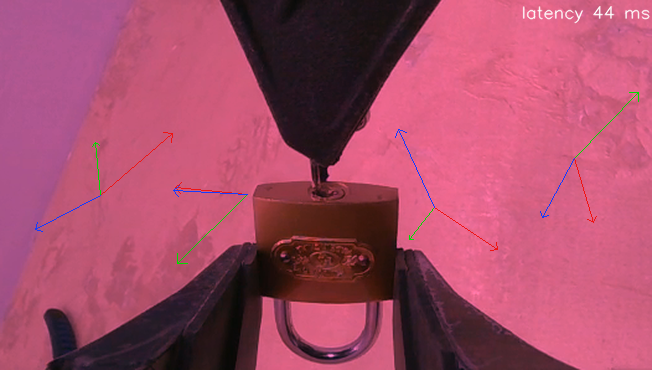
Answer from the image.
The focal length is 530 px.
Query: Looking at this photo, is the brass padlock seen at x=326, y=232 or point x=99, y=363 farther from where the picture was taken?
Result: brass padlock seen at x=326, y=232
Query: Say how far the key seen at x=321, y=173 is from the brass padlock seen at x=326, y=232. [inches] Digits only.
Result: 0.6
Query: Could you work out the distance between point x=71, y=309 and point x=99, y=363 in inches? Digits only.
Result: 19.5
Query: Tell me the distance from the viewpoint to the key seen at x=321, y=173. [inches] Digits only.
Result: 5.3
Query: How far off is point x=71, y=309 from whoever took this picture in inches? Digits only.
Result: 20.1
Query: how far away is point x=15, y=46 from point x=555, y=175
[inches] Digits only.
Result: 23.3
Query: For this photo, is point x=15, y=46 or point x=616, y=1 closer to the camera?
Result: point x=616, y=1
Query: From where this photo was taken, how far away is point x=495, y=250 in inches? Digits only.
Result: 11.3
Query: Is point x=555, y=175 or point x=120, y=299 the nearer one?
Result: point x=555, y=175
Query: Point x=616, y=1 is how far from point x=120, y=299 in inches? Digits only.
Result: 17.3
